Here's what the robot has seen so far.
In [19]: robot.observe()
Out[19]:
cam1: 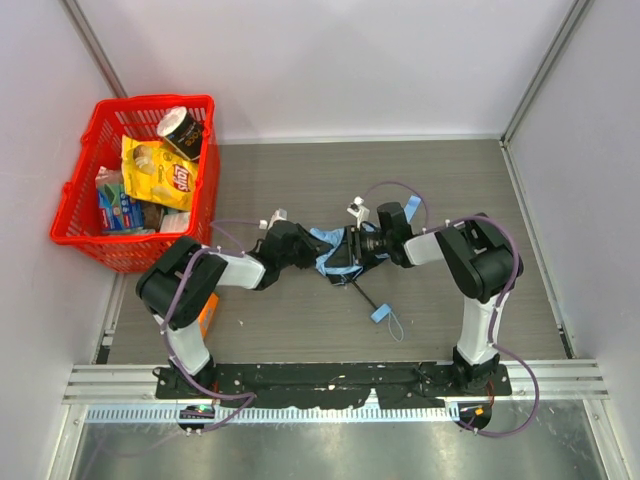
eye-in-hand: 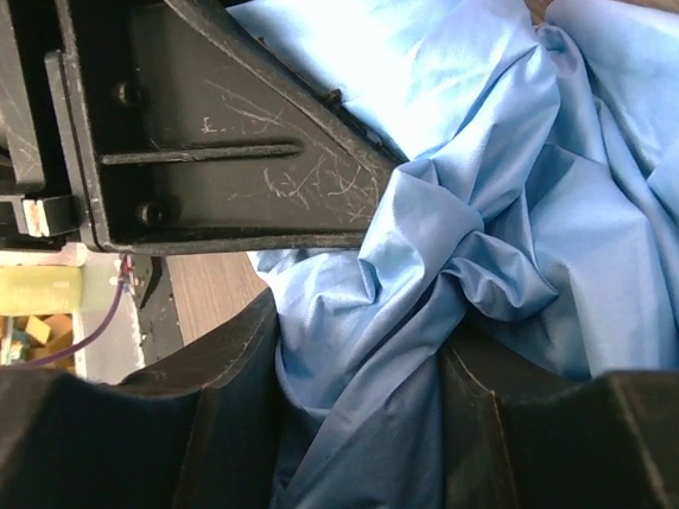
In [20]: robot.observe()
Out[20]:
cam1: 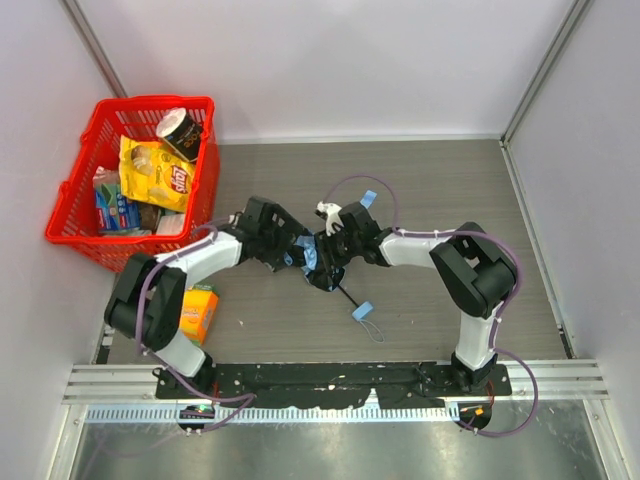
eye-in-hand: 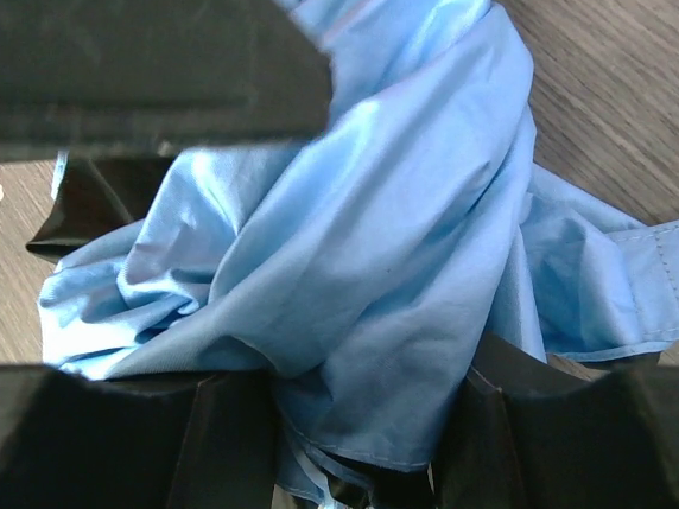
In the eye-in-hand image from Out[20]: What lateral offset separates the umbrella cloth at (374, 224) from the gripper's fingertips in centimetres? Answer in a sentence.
I'd say 0.5 cm to the right.
